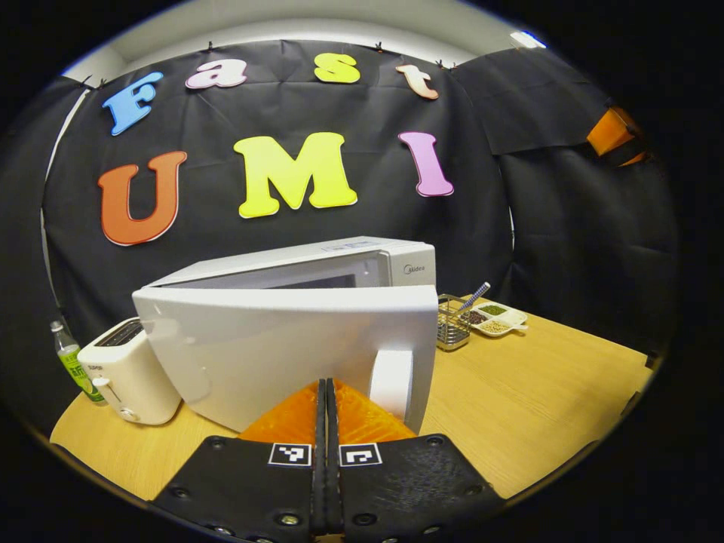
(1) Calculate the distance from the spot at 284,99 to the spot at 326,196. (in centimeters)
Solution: ~42.0cm
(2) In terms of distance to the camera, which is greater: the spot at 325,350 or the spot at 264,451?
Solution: the spot at 325,350
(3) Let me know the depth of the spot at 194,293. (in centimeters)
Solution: ~16.0cm
